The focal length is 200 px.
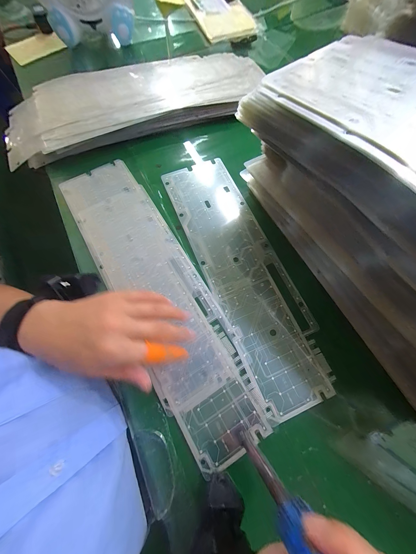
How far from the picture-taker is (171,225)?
33.8cm

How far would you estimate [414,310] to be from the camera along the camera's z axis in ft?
0.647

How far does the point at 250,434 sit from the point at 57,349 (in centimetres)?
23.0

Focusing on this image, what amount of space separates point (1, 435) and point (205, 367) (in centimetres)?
19.0

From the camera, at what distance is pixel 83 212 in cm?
33.9

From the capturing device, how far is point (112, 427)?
0.221 m

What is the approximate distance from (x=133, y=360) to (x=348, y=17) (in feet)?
2.969

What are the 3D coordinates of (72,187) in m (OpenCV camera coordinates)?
(-0.245, -0.162, 0.361)

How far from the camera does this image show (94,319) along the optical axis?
0.187 meters

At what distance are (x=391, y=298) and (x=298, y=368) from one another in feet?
0.437

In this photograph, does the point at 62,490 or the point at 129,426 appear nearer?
the point at 62,490

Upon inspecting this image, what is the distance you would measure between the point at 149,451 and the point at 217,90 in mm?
613

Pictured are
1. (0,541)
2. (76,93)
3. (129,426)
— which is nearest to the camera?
(0,541)

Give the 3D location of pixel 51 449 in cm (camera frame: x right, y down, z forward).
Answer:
(-13.7, 15.0, 17.4)

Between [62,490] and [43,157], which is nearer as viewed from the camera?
[62,490]

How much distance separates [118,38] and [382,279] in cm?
96.7

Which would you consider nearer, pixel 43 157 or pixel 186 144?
pixel 43 157

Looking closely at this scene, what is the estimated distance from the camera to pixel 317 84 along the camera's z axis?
174 millimetres

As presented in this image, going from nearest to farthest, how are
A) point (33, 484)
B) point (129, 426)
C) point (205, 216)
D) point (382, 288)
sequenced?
point (33, 484) → point (382, 288) → point (129, 426) → point (205, 216)

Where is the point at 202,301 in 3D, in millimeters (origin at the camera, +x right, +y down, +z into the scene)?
(-8, 36, 289)

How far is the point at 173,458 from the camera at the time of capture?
230mm

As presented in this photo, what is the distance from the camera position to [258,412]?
24.3 centimetres

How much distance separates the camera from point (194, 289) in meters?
0.295
